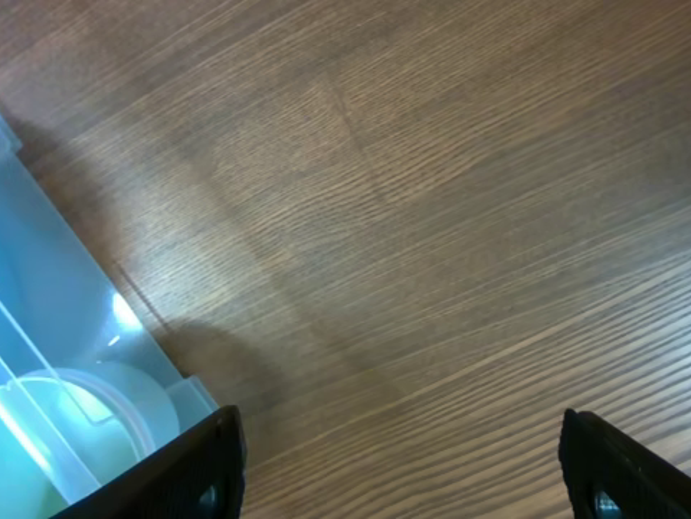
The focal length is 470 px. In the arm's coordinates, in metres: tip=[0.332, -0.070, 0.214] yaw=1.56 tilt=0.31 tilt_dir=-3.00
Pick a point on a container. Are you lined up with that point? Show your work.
Container: at (68, 369)
Where the gripper would land: (432, 270)
Offset right in the picture ≈ -0.218 m
Offset up in the picture ≈ -0.054 m
Picture right, in the arm's axes = (cos(yaw), sin(yaw)) = (cos(1.56), sin(1.56)) = (0.011, 1.000)
Picture up, in the arm's axes = (-sin(yaw), cos(yaw)) = (-1.000, 0.011)
Move = offset right * picture right + offset up * picture up = -0.218 * (0.011, 1.000) + (-0.054) * (-1.000, 0.011) = (0.052, -0.219) m
Goal = tip + move = (0.332, -0.070) + (0.052, -0.219) = (0.384, -0.289) m
Distance to move = sqrt(0.052^2 + (-0.219)^2) = 0.225 m
Lined up (within 0.02 m)? 0.225 >= 0.02, so no
